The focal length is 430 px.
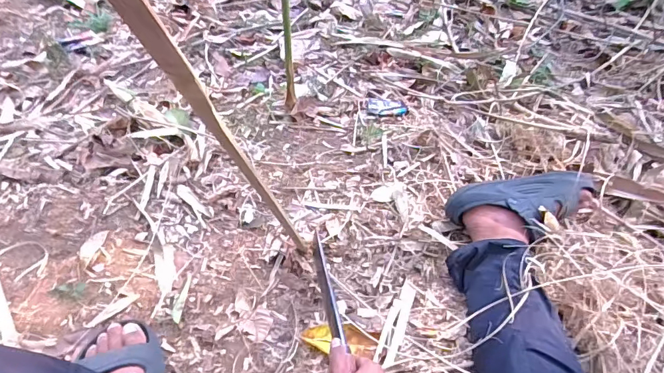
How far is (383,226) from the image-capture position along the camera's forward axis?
2.551 ft

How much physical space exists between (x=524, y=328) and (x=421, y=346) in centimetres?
14.7

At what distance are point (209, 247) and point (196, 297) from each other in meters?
0.090

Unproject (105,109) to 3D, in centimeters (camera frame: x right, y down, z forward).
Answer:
(-49.7, -16.9, 94.3)

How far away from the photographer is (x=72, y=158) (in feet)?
2.711

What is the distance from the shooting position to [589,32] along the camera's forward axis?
133.0 centimetres

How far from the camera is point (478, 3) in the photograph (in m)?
1.408

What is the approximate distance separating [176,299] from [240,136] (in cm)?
36.4

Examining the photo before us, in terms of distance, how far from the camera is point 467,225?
2.546 feet

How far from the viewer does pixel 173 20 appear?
1182 mm

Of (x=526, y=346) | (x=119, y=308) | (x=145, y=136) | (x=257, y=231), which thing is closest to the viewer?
(x=526, y=346)

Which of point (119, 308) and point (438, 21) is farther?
point (438, 21)

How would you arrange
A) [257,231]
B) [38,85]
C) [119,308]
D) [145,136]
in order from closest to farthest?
[119,308]
[257,231]
[145,136]
[38,85]

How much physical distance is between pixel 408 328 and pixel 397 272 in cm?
9.5

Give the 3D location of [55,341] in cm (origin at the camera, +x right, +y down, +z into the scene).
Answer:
(-38.9, 21.8, 60.2)

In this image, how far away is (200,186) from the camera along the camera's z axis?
804 mm

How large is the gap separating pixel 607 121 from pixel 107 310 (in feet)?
3.662

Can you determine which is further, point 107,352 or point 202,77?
point 202,77

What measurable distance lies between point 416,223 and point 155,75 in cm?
73.8

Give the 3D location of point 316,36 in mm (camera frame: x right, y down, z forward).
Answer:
(-44, -424, 1208)

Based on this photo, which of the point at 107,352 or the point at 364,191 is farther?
the point at 364,191

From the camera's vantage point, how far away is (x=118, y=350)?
0.579 m

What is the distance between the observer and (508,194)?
0.757 metres
